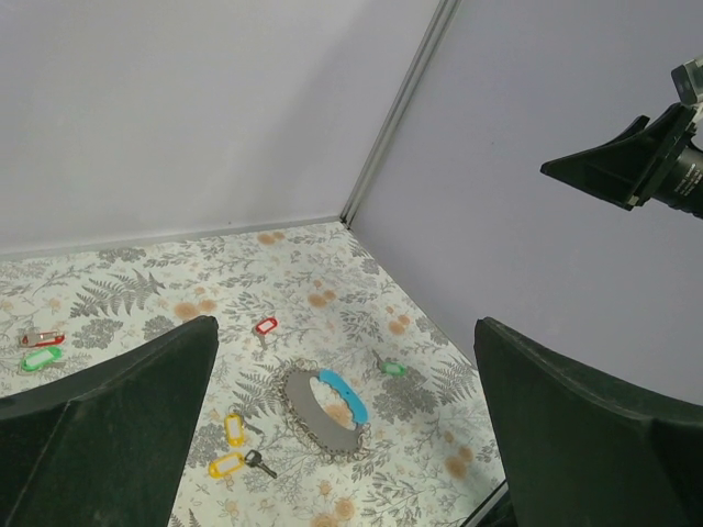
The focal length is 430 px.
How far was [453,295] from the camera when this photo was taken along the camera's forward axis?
102.9cm

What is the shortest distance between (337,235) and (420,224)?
213 millimetres

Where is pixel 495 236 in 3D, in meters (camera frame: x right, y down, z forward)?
(0.308, -0.071, 0.929)

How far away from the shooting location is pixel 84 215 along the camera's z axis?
73.0 cm

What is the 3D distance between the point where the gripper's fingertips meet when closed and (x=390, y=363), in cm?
71.4

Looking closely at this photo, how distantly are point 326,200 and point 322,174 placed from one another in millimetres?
95

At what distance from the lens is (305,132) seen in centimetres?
91.6

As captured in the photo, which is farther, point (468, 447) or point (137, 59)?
point (468, 447)

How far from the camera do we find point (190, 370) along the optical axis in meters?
0.12

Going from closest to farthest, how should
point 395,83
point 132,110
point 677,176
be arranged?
point 677,176 → point 132,110 → point 395,83

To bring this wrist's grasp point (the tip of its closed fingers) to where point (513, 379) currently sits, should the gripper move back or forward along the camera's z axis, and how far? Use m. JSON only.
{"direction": "back", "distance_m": 0.035}

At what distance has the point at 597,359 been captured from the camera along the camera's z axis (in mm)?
827

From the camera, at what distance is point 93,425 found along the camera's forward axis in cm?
7.9

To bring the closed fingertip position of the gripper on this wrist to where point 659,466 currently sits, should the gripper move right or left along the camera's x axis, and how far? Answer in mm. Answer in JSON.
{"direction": "right", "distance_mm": 47}

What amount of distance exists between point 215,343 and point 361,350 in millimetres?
701

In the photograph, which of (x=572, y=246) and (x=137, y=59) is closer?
(x=137, y=59)

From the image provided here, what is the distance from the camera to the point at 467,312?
100.7 centimetres

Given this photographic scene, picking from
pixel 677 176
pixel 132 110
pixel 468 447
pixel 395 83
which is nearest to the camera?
pixel 677 176

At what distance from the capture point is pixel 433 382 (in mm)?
846

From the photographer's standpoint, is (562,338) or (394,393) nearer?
(394,393)

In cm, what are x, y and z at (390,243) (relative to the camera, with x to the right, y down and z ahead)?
(9.6, -6.9, 113.4)

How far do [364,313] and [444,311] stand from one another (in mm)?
241

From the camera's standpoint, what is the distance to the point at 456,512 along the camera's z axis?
2.151 ft

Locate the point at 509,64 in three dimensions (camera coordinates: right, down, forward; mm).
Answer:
(310, -410, 848)

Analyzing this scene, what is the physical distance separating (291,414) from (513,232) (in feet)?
1.90

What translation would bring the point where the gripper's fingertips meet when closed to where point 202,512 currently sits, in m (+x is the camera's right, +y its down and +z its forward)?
(-0.183, 0.282, 0.373)

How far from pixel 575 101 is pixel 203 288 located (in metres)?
0.77
